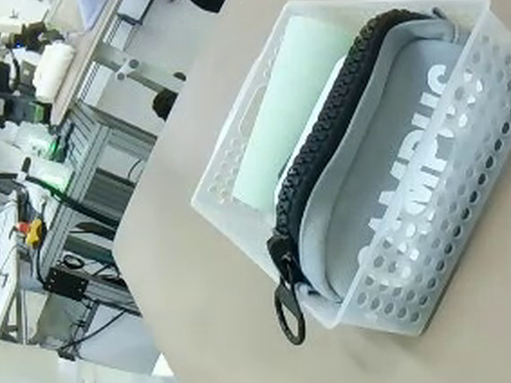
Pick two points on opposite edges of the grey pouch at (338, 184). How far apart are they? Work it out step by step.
Physical size ≈ 21.2 cm
Edges: (277, 314), (420, 14)
Apparent size = √((420 − 277)² + (314 − 14)²) = 332 px
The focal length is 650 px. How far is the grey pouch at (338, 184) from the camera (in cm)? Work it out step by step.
Depth = focal length × physical size / apparent size = 650 × 21.2 / 332 = 41.5 cm
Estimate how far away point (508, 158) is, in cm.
40.2
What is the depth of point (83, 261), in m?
2.23
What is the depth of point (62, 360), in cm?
83.9
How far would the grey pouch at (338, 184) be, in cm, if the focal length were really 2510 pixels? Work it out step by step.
Depth = focal length × physical size / apparent size = 2510 × 21.2 / 332 = 160.3 cm
